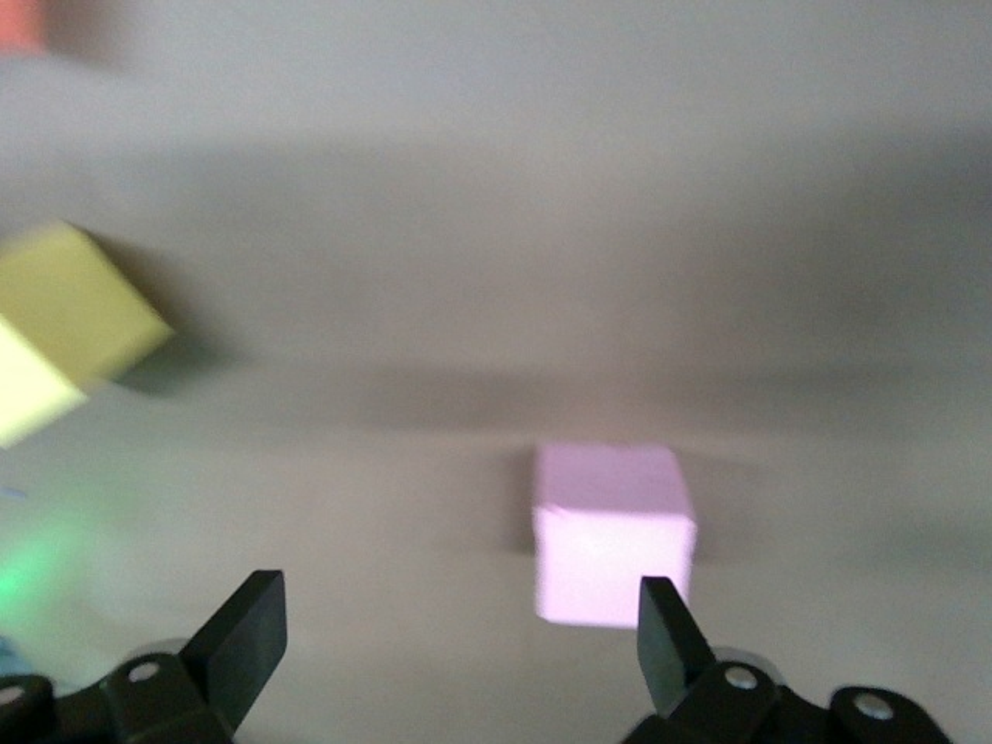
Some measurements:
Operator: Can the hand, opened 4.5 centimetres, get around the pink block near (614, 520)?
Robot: Nope.
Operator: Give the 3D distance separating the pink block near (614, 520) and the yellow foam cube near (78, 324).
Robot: 24 centimetres.
